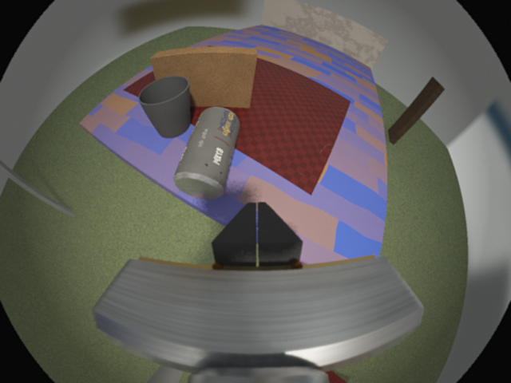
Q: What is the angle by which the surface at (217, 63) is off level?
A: Approx. 90°.
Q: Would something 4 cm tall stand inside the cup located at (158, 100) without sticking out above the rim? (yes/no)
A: Yes.
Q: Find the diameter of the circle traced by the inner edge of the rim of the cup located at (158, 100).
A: Approx. 8 cm.
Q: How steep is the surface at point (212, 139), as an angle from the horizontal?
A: Approx. 15°.
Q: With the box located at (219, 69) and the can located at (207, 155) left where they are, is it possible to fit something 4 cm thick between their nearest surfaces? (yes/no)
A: Yes.
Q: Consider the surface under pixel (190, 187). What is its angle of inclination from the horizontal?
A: Approx. 90°.
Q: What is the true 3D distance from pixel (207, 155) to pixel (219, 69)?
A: Approx. 17 cm.
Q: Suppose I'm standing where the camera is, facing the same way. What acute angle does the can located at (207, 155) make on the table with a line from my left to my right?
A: Approx. 83°.
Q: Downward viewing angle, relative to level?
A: Approx. 64°.
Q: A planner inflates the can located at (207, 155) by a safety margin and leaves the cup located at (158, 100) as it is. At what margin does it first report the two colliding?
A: Approx. 3 cm.
